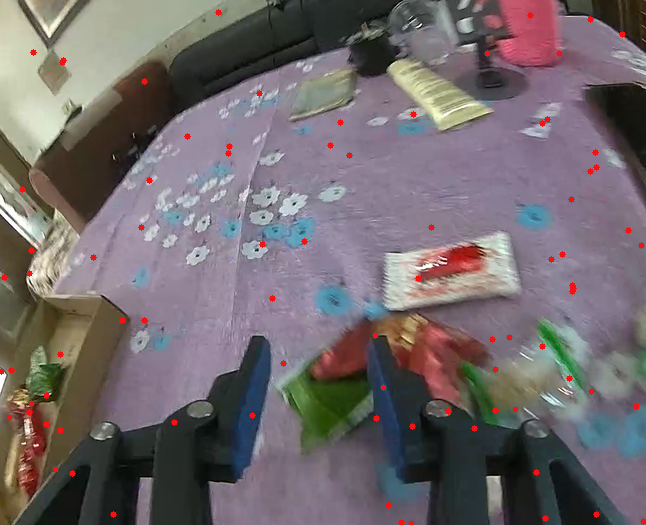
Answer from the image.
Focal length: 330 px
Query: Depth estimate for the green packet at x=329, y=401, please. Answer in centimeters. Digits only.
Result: 13.2
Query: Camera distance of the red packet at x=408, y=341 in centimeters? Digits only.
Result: 13.8
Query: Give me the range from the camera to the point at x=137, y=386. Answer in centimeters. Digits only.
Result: 22.5
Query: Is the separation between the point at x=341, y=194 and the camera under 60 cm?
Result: Yes
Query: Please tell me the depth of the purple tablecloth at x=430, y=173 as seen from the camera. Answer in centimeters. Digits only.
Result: 23.3
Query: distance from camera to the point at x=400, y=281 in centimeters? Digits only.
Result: 18.5
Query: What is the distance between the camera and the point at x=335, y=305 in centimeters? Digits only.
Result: 19.9
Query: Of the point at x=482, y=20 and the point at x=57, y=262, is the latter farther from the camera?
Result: Yes
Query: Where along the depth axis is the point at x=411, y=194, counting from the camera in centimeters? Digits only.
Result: 22.7
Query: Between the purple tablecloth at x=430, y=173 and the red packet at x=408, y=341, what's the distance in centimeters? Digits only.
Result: 14.4
